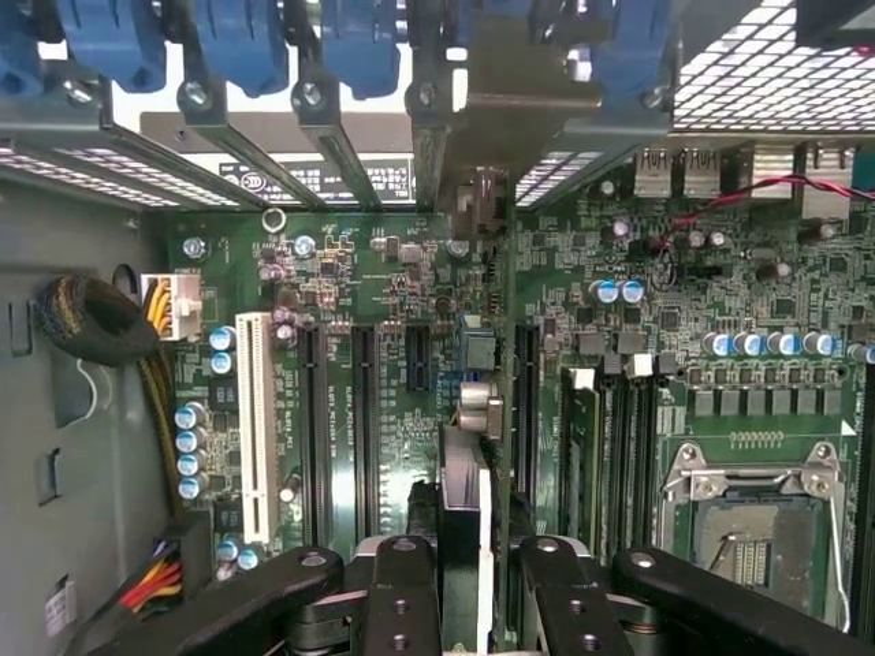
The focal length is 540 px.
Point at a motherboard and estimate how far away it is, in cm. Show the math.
Pixel: (691, 361)
Opposite edges: (176, 362), (862, 417)
Apparent size = sqrt((862 - 176)**2 + (417 - 362)**2) = 688 px
Actual size ~ 27.4 cm
Depth = focal length * actual size / apparent size = 540 * 27.4 / 688 = 21.5 cm
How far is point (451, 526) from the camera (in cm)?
11.4
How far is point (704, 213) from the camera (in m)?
0.206
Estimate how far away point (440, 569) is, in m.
0.114
